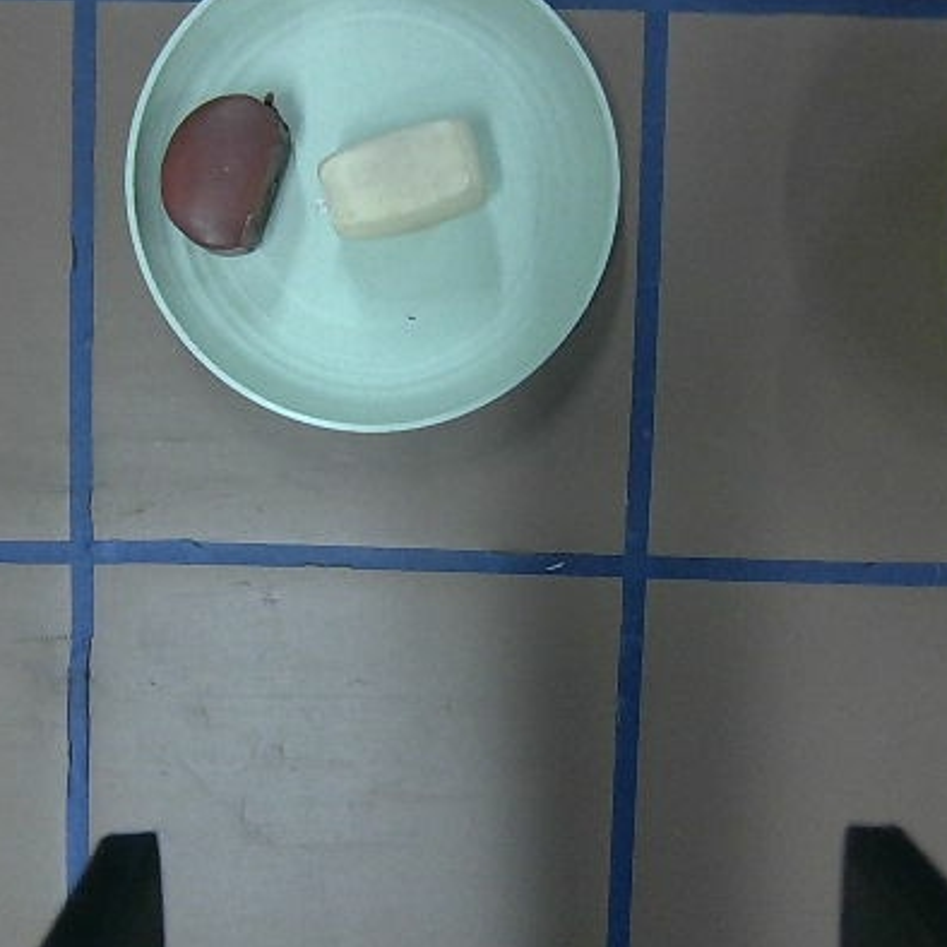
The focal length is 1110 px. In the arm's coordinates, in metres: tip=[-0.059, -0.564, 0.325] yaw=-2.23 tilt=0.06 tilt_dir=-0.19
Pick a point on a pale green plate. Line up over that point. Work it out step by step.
Pale green plate: pixel (371, 32)
Where the gripper would land: (457, 548)
Gap right in the picture ~ -0.033 m
Gap up in the picture ~ 0.220 m
Picture right, in the arm's axes = (cos(yaw), sin(yaw)) = (cos(-2.23), sin(-2.23)) = (-0.612, -0.790)
Picture up, in the arm's axes = (-sin(yaw), cos(yaw)) = (0.790, -0.612)
Move = gap right * picture right + gap up * picture up = -0.033 * (-0.612, -0.790) + 0.220 * (0.790, -0.612) = (0.194, -0.109) m
New position = tip + move = (-0.059, -0.564) + (0.194, -0.109) = (0.135, -0.673) m
Distance to move = sqrt(0.194**2 + (-0.109)**2) = 0.223 m
Already lined up (within 0.02 m)? 0.223 >= 0.02, so no
